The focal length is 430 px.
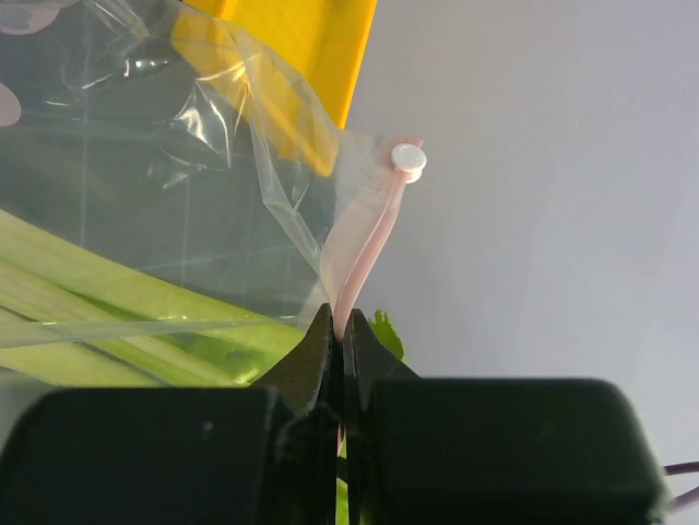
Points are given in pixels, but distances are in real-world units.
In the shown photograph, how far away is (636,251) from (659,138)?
0.520 ft

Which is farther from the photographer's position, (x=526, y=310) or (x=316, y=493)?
(x=526, y=310)

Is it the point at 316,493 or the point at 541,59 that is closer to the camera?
the point at 316,493

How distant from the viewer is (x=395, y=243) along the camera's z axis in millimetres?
735

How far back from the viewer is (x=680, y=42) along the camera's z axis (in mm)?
572

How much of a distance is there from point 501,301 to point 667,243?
24.0 centimetres

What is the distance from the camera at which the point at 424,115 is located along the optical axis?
2.289 feet

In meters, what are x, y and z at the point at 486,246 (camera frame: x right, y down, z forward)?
(0.217, -0.029, 0.684)

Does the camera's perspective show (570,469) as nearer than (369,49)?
Yes

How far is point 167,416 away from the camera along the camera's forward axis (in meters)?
0.033

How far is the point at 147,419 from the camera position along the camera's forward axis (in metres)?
0.033

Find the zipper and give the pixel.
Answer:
[367, 238]

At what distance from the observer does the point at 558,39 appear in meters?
0.621

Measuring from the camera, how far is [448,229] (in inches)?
27.62

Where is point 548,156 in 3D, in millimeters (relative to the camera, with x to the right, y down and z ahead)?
(298, -162, 640)

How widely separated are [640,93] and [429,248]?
368mm

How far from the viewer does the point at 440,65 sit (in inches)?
26.86

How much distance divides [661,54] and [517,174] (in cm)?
23.8
